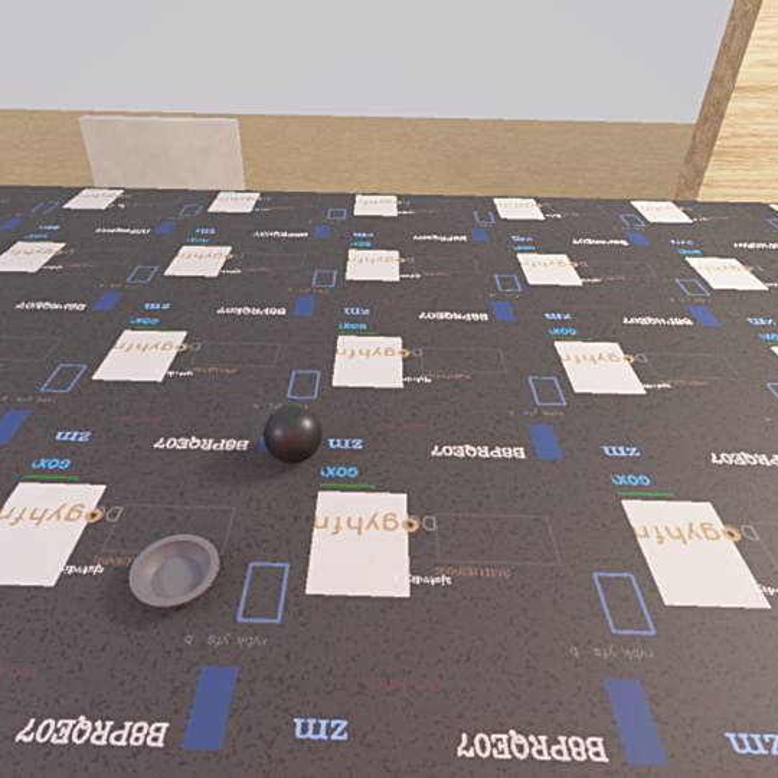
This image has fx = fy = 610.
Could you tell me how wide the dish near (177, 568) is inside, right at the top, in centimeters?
around 4.2 cm
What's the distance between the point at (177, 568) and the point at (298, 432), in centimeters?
around 11.7 cm
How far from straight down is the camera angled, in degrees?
around 54 degrees
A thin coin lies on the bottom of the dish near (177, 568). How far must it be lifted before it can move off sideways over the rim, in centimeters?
around 0.9 cm
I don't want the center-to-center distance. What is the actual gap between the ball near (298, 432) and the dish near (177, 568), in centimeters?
around 8.0 cm
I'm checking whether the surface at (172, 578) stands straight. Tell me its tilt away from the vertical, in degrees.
around 90 degrees
